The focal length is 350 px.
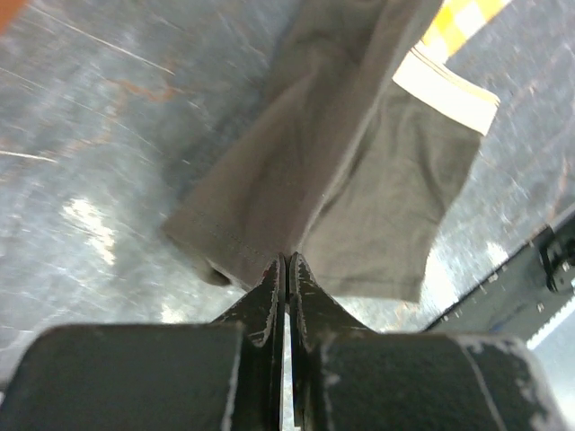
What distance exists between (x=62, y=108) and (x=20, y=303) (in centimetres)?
12.3

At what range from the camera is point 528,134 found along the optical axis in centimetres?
36.0

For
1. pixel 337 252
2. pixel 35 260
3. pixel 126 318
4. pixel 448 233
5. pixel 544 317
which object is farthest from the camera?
pixel 544 317

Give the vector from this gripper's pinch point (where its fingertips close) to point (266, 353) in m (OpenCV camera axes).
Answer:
(-0.002, -0.002, -0.106)

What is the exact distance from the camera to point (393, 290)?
0.327 metres

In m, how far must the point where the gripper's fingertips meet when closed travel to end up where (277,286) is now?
0.046

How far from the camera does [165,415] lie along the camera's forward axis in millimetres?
30

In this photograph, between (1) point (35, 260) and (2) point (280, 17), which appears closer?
(1) point (35, 260)

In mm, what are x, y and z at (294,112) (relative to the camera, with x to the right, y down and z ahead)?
(1, -75, 253)

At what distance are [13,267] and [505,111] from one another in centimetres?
42.1

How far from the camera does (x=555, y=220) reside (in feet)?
1.319

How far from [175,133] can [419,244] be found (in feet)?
0.765

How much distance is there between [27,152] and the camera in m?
0.203

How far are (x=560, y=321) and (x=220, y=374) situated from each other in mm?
539

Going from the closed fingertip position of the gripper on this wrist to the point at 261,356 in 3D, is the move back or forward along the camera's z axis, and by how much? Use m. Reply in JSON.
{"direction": "back", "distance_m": 0.104}

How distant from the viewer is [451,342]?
0.034 meters

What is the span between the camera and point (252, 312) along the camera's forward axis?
85 mm

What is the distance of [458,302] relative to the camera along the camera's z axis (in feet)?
1.195

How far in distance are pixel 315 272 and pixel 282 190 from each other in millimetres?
79

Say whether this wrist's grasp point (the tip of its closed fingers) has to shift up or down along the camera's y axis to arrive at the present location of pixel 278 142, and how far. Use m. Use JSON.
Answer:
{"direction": "up", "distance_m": 0.072}

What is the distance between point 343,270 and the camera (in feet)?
0.990

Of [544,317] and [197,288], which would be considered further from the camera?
[544,317]

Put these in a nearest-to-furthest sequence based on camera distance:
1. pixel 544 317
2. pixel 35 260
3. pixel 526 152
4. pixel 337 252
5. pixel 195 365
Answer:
1. pixel 195 365
2. pixel 35 260
3. pixel 337 252
4. pixel 526 152
5. pixel 544 317

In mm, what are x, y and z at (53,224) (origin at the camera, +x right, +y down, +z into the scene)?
(-147, 4, 215)

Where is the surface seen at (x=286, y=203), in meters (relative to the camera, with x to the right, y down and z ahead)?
(-0.005, -0.010, 0.257)

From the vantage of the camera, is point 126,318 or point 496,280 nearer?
point 126,318

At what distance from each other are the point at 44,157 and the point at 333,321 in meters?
0.210
